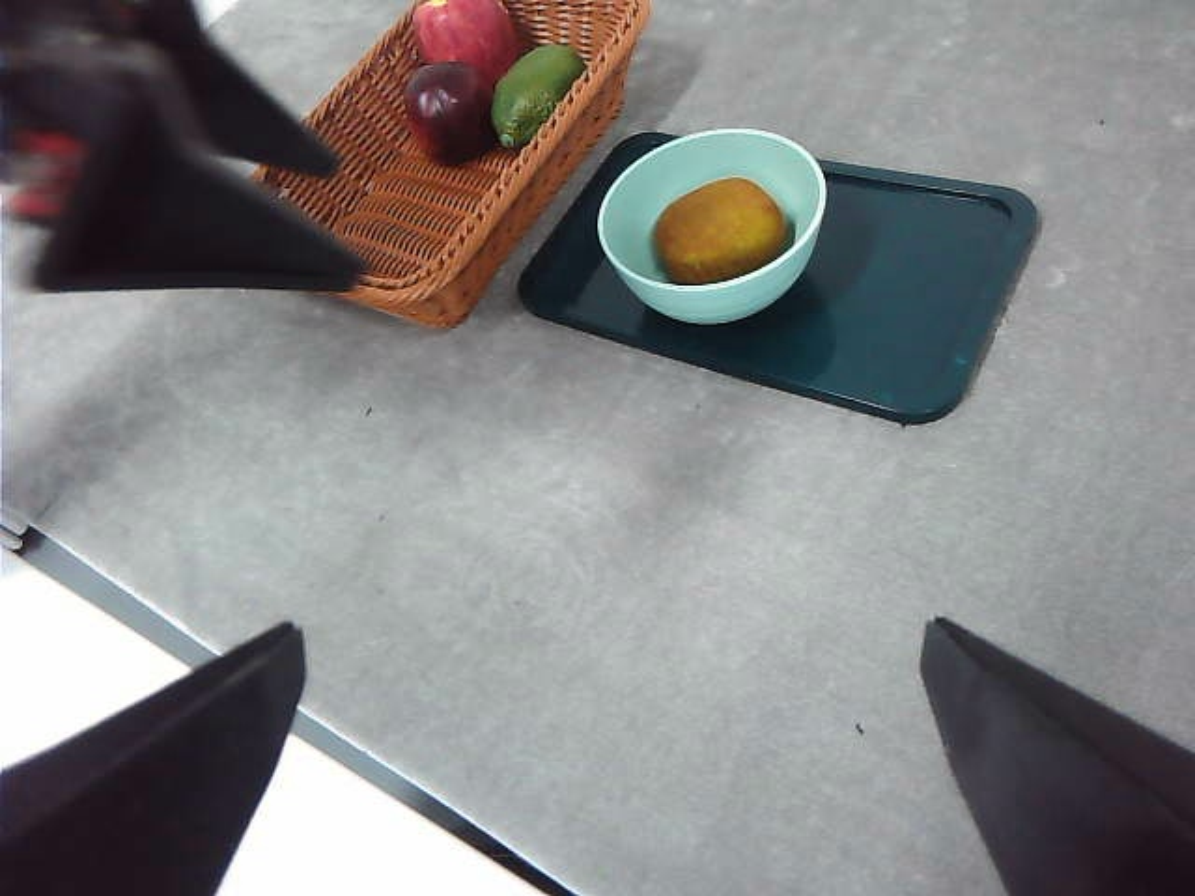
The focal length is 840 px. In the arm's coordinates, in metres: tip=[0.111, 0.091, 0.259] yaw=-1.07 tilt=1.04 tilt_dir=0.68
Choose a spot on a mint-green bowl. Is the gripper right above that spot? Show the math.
Mint-green bowl: pixel (695, 159)
Going straight down, the gripper lands: below the image
Gap right in the image ≈ -0.006 m
Gap up in the image ≈ 0.369 m
Image right, in the arm's axes = (cos(yaw), sin(yaw)) = (cos(-1.07), sin(-1.07)) = (0.480, -0.877)
Image up, in the arm's axes = (-sin(yaw), cos(yaw)) = (0.877, 0.480)
Move = gap right · image right + gap up · image up = -0.006 · (0.480, -0.877) + 0.369 · (0.877, 0.480) = (0.321, 0.182) m
Target = tip + move = (0.111, 0.091) + (0.321, 0.182) = (0.432, 0.273) m
Length of the move = √(0.321² + 0.182²) = 0.369 m
Lined up (within 0.02 m)? 0.369 ≥ 0.02, so no
